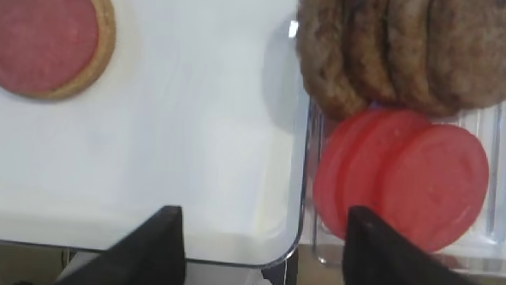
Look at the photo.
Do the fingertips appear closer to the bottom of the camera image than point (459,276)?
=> No.
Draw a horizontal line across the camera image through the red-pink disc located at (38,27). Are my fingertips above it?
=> No.
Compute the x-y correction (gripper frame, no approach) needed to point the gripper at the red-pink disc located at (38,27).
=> Left: 14.1 centimeters, up: 4.3 centimeters.
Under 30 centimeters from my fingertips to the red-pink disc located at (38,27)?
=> Yes.
